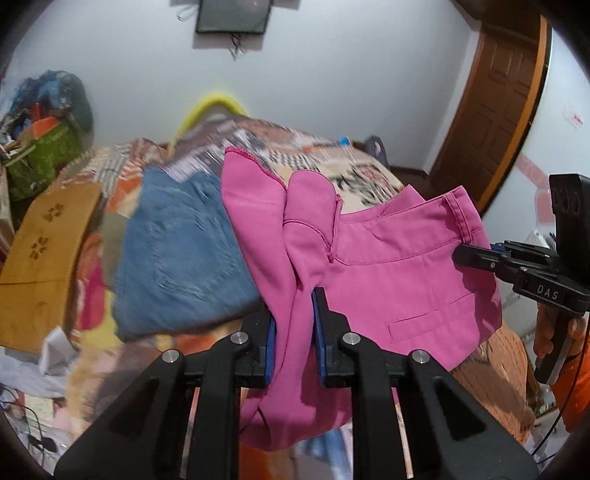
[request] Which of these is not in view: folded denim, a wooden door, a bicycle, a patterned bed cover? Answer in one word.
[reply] Bicycle
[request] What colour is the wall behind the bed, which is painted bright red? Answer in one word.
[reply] White
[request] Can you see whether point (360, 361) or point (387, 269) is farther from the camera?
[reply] point (387, 269)
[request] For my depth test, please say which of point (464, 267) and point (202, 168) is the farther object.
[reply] point (202, 168)
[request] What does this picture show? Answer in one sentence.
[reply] Black gripper arms hold up a pink garment over a bed with a patterned cover, where folded blue denim lies, in a room with pale walls and a wooden door.
